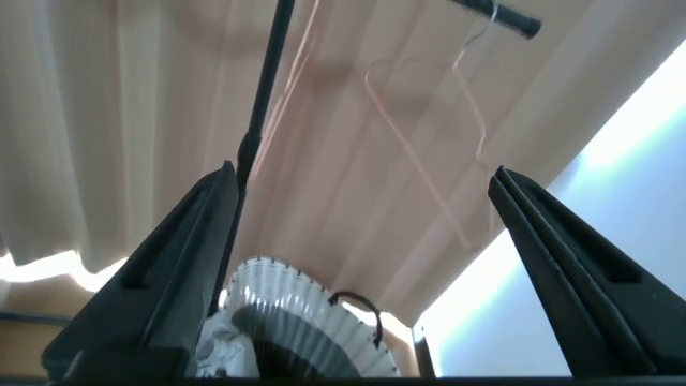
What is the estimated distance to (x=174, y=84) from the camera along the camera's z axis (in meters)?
0.739

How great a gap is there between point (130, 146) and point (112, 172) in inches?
3.59

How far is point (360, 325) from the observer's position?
75.7 cm

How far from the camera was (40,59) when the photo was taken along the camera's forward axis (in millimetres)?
669

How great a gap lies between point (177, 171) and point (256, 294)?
1.248ft

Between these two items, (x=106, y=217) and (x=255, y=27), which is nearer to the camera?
(x=255, y=27)

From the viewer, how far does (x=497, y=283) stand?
0.965 metres

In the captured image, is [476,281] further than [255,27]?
Yes

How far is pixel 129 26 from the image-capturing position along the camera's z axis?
2.142 feet

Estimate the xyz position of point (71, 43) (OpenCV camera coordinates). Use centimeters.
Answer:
(-50.4, -28.0, 63.7)

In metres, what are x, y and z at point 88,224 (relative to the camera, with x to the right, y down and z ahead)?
(-0.699, 0.088, 0.947)

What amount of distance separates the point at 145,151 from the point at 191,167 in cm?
11.4

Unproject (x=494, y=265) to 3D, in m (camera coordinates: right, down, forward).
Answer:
(0.446, 0.209, 0.992)

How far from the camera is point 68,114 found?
2.396 feet

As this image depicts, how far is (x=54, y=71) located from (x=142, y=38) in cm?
18.7

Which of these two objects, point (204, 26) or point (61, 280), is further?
point (61, 280)

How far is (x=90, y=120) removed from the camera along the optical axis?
2.454 ft

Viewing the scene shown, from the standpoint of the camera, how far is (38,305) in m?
0.927

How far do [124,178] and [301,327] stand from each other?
1.969ft

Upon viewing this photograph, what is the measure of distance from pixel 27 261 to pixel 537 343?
1394 mm

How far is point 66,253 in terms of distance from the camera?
103.3 centimetres
